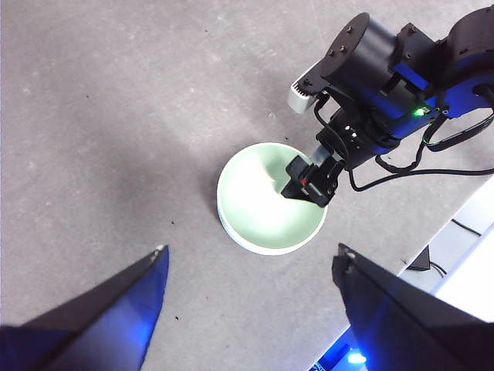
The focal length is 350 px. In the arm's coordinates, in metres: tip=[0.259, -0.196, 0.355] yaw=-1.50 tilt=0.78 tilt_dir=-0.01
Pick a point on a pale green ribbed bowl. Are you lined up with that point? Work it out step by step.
Pale green ribbed bowl: pixel (268, 223)
Going straight down, the gripper lands at: (231, 318)
Offset right in the image ≈ 0.048 m
Offset up in the image ≈ 0.119 m
Image right, in the arm's axes = (cos(yaw), sin(yaw)) = (cos(-1.50), sin(-1.50)) = (0.071, -0.997)
Image up, in the arm's axes = (-sin(yaw), cos(yaw)) = (0.997, 0.071)
Move = offset right · image right + offset up · image up = 0.048 · (0.071, -0.997) + 0.119 · (0.997, 0.071) = (0.122, -0.039) m
Goal = tip + move = (0.259, -0.196) + (0.122, -0.039) = (0.381, -0.235) m
Length of the move = √(0.122² + (-0.039)²) = 0.128 m
Lined up (within 0.02 m)? 0.128 ≥ 0.02, so no
